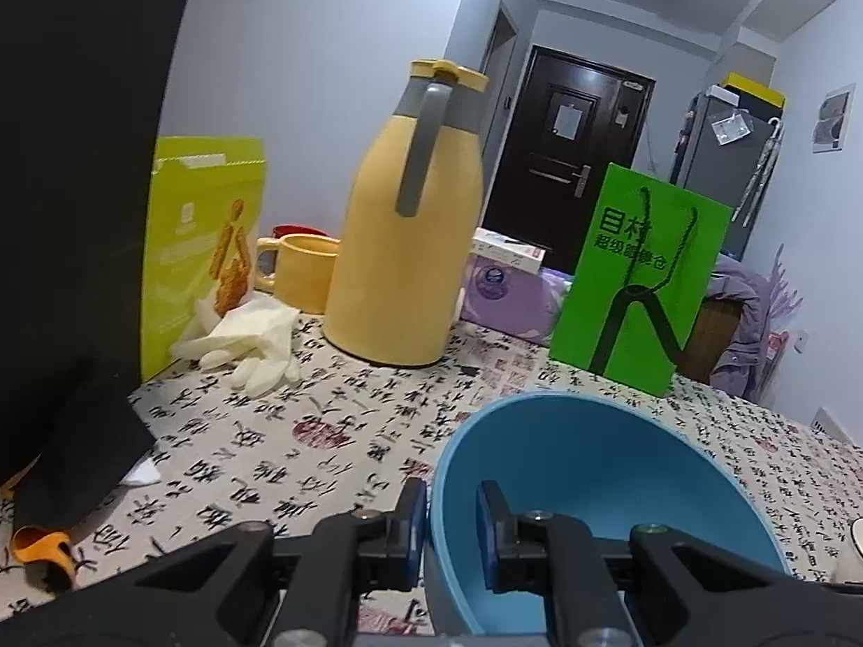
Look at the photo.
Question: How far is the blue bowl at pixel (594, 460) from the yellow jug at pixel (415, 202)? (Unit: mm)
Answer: It's about 333 millimeters.

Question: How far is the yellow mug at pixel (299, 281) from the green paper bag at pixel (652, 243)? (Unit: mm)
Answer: It's about 452 millimeters.

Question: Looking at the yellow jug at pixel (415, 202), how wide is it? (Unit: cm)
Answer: 13.4 centimeters wide.

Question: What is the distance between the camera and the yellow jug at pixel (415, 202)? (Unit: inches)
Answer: About 18.6 inches from the camera.

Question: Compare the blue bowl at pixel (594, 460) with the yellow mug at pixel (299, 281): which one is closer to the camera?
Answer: The blue bowl is in front.

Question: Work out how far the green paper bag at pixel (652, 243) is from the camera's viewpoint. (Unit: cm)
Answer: Maybe 63.5 centimeters.

